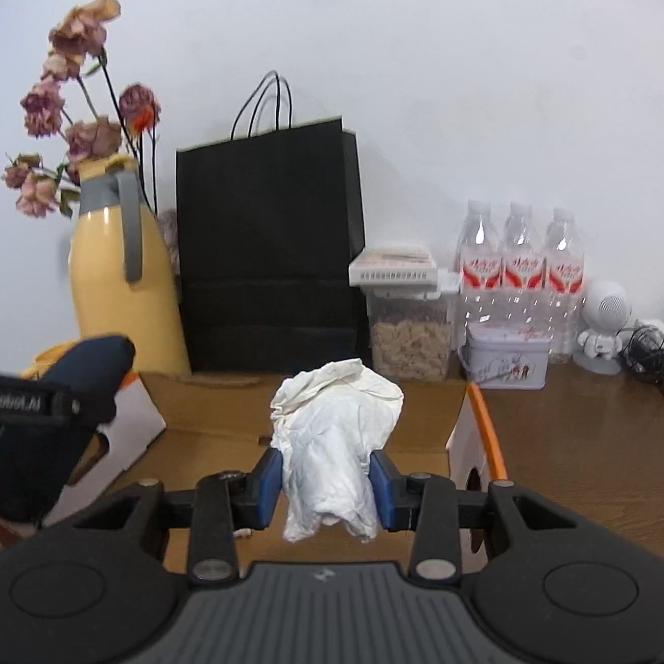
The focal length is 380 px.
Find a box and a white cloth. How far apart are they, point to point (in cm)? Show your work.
Box: pixel (411, 324), depth ≈ 44.2 cm
White cloth: pixel (335, 413), depth ≈ 13.9 cm
Offset in the image plane ≈ 12.1 cm
Depth offset = 44.2 − 13.9 = 30.3 cm
Straight-line distance = √(offset in the image plane² + depth offset²) = √(12.1² + 30.3²) = 32.6 cm
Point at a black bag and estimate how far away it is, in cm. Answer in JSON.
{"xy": [269, 208], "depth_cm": 44.7}
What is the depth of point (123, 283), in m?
0.381
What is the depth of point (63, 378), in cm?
18.6
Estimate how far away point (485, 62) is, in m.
0.379
